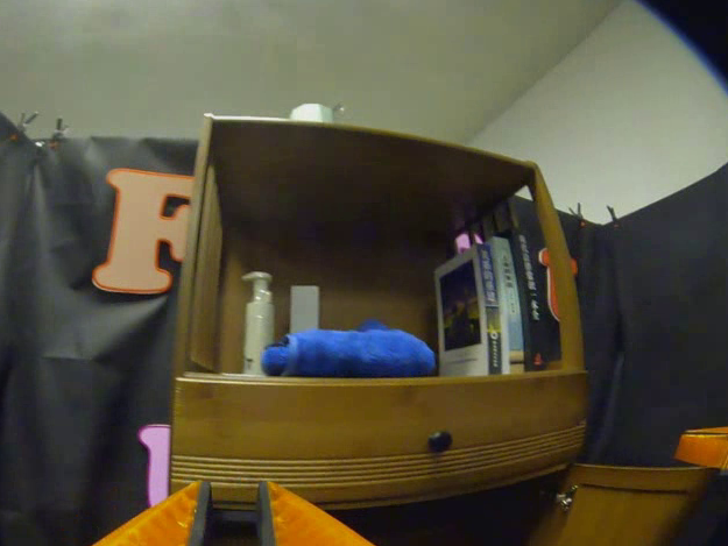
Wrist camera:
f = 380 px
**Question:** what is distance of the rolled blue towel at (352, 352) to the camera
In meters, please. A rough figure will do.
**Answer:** About 0.40 meters from the camera.

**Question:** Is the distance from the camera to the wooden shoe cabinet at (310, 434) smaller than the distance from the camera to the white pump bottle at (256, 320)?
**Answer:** Yes

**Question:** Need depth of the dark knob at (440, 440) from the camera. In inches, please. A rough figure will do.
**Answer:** Depth: 14 inches.

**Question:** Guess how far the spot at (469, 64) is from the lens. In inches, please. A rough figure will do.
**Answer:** Depth: 64 inches.

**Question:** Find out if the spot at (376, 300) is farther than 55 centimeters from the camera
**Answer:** Yes

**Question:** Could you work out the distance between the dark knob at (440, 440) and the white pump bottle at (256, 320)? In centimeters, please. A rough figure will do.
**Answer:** Best guess: 36 centimeters.

